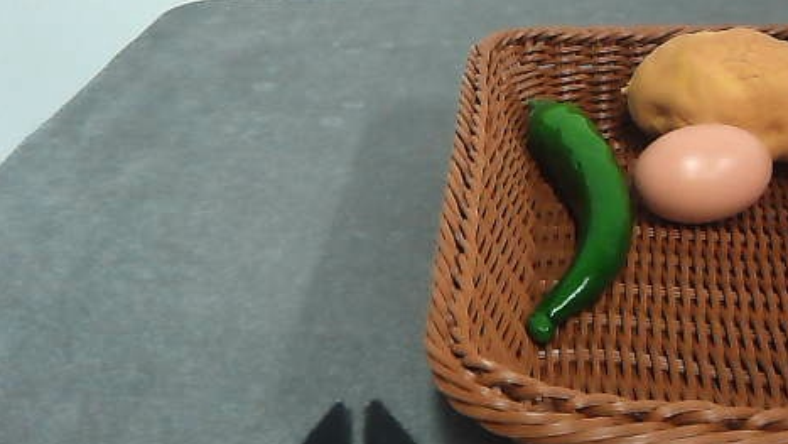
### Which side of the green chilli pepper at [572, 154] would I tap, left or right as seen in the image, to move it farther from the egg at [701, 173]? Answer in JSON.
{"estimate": "right"}

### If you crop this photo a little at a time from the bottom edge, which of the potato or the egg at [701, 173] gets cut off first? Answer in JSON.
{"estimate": "the egg"}

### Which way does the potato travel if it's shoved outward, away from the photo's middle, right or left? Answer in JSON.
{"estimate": "right"}

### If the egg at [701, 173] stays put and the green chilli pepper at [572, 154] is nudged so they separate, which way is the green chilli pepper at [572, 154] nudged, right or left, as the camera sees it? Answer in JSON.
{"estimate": "left"}

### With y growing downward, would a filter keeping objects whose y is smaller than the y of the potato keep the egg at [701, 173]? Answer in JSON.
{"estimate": "no"}

